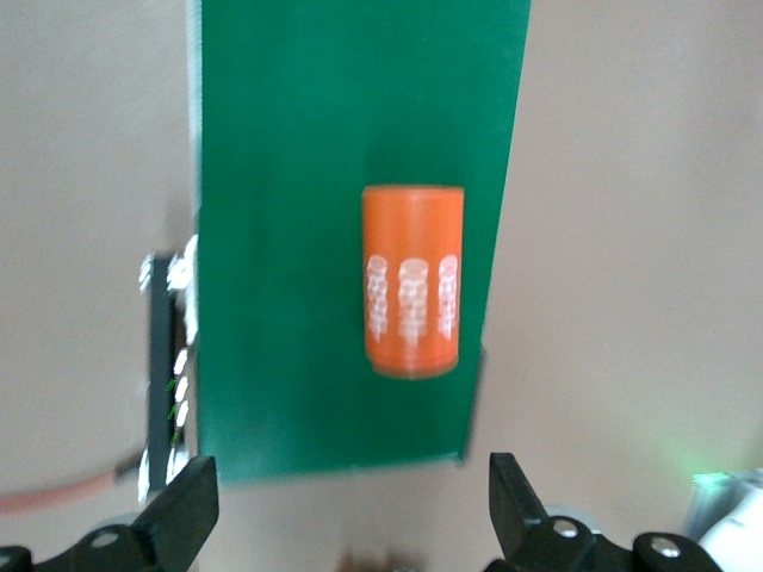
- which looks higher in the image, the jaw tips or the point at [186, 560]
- the jaw tips
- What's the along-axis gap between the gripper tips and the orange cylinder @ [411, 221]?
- roughly 1.4 inches
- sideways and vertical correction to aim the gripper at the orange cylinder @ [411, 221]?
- right 0.8 inches / up 3.5 inches
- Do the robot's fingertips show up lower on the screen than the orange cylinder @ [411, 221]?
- yes
